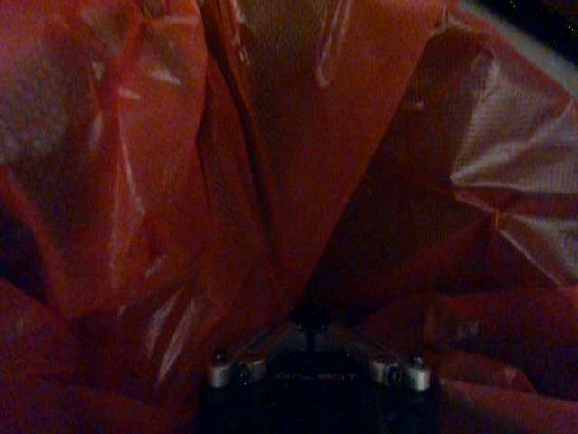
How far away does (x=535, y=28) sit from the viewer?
589mm

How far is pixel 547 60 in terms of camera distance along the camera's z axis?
1.896 feet

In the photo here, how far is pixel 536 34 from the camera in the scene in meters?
0.59

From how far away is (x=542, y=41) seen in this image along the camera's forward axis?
0.59 m

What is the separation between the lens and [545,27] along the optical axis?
0.59 m
